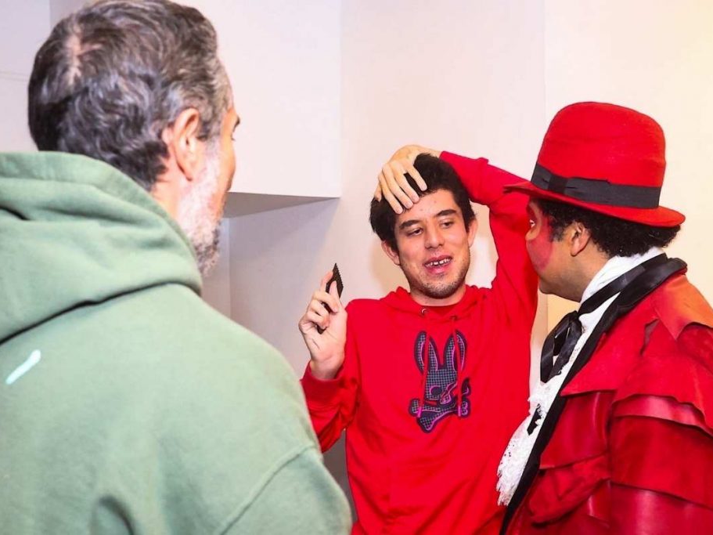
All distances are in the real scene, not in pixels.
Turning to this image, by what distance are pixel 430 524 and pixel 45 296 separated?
1.07m

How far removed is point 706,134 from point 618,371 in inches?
39.4

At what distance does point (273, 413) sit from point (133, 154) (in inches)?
11.1

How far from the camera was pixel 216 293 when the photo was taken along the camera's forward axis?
9.73 feet

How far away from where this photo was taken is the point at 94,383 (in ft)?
1.92

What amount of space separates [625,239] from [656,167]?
132 millimetres

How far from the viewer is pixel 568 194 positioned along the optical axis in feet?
3.89

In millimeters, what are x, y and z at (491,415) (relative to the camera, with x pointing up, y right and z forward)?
(-309, 281, 1504)

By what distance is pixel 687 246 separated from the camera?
71.3 inches

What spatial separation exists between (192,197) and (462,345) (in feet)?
3.12

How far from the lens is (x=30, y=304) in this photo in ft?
1.98

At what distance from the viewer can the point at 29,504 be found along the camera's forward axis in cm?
59

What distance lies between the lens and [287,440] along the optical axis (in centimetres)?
61

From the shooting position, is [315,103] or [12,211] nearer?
[12,211]

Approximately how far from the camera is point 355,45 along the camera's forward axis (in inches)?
87.3

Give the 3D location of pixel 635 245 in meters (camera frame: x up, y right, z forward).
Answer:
(0.04, 0.45, 1.16)

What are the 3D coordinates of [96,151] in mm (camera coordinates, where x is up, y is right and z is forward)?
(110, -247, 681)

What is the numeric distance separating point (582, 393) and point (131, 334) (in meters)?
0.71

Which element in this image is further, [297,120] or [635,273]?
[297,120]

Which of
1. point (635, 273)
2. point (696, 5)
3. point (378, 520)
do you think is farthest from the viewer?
point (696, 5)

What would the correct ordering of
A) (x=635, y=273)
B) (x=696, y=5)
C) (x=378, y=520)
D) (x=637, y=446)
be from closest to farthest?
(x=637, y=446)
(x=635, y=273)
(x=378, y=520)
(x=696, y=5)

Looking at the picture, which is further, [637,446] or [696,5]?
[696,5]

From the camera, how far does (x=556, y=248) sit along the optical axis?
48.4 inches
